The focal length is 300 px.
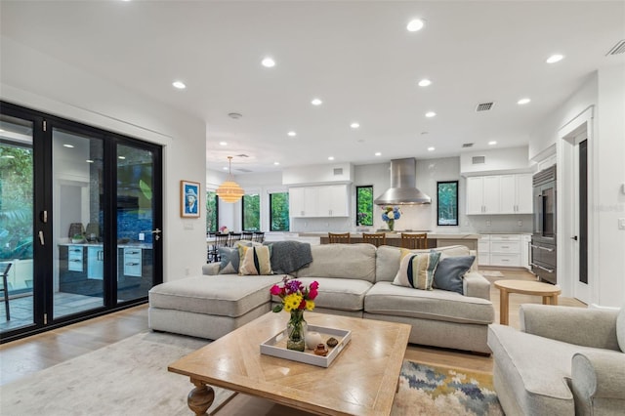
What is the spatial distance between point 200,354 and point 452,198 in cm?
764

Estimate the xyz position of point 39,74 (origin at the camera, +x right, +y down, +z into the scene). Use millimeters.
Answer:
(-2766, -1351, 2996)

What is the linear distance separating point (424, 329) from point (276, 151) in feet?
18.0

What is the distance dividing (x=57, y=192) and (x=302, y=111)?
3303 millimetres

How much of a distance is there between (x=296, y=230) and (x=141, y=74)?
6.65 meters

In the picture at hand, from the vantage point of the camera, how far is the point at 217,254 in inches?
285

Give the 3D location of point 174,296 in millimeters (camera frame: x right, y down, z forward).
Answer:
(-1378, 881, 2947)

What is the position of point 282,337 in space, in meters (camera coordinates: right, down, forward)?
(-0.19, 0.82, 1.88)

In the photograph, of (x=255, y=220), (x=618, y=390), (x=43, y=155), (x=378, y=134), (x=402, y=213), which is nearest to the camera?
(x=618, y=390)

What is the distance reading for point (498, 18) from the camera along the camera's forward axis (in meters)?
2.47

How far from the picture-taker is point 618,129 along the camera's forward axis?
3.25 metres

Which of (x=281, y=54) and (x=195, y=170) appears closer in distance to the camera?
(x=281, y=54)

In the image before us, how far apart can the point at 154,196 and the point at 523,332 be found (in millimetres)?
4545

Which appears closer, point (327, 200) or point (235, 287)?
point (235, 287)

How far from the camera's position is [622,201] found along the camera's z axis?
10.6 ft

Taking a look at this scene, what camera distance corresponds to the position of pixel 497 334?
176 centimetres

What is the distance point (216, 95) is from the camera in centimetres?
403

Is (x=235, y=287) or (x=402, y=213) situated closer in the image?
(x=235, y=287)

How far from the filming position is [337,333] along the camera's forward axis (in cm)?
193

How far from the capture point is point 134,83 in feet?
12.1

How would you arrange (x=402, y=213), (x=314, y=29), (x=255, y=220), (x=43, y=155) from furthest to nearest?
1. (x=255, y=220)
2. (x=402, y=213)
3. (x=43, y=155)
4. (x=314, y=29)

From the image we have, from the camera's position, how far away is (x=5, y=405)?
1.84 m

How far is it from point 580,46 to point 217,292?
168 inches
